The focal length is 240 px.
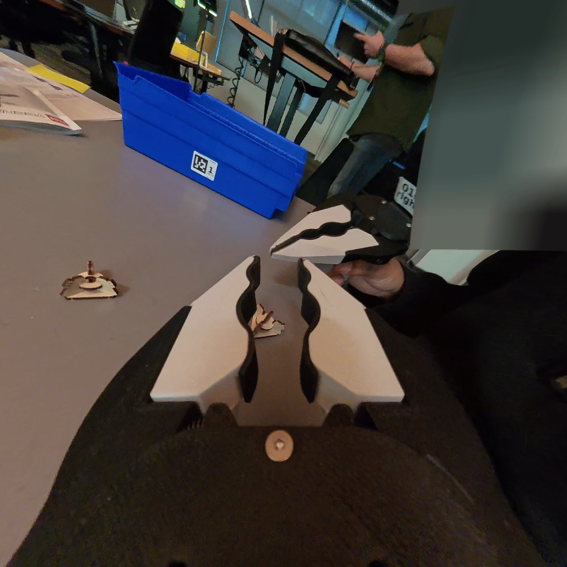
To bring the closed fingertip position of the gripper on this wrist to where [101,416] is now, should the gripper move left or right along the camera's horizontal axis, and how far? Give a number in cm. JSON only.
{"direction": "left", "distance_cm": 4.5}

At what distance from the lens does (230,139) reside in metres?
0.348

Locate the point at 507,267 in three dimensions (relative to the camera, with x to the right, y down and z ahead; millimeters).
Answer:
(239, -17, 254)

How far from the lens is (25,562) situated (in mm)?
39

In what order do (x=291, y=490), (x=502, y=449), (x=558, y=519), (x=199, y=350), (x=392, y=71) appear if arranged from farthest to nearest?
(x=392, y=71) → (x=502, y=449) → (x=558, y=519) → (x=199, y=350) → (x=291, y=490)

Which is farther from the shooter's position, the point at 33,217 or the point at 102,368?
the point at 33,217

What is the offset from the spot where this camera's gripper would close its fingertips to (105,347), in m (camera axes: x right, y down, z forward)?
(-0.116, 0.056, 0.003)

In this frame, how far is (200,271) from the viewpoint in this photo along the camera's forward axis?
249 mm

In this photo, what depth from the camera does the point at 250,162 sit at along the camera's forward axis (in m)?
0.363

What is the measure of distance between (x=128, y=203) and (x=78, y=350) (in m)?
0.197

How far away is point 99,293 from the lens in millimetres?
178

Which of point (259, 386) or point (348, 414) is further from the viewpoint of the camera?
point (259, 386)

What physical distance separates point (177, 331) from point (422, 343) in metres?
0.276

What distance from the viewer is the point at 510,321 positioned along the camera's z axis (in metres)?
0.209

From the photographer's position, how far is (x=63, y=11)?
145.8 cm

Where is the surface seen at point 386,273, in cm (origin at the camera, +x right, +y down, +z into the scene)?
(12.1, -1.2, 28.1)

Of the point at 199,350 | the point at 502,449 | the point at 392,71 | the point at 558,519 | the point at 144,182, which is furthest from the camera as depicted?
the point at 392,71

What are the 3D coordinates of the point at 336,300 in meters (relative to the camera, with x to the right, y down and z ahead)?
(0.022, 0.007, 0.098)

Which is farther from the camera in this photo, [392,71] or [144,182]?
[392,71]

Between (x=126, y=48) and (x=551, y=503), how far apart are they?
10.550 ft

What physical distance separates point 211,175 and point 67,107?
26.6 centimetres

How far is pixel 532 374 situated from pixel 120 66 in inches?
22.44

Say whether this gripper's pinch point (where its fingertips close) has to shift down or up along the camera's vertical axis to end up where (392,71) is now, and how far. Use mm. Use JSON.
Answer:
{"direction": "up", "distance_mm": 1188}

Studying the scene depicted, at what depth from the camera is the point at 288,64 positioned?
1.304m

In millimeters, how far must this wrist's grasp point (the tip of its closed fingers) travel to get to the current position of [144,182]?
290

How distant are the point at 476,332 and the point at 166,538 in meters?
0.278

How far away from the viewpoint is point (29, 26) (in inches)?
63.85
